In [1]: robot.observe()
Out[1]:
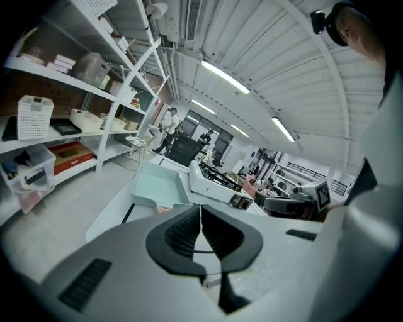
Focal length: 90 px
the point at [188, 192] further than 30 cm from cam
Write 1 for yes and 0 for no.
1
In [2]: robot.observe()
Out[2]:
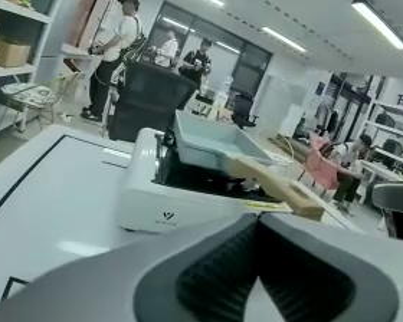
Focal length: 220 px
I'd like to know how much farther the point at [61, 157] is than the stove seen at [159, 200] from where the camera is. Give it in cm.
10.5
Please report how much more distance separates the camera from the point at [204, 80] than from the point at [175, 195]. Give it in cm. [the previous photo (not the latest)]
235.6
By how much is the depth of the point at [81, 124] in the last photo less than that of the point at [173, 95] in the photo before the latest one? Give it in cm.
154.7
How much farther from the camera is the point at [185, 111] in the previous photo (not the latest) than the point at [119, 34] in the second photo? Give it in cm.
267.0
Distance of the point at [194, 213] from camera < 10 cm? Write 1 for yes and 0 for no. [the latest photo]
0
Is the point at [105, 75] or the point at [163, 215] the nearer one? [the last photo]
point at [163, 215]
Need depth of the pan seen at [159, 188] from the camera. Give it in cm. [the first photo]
29.7
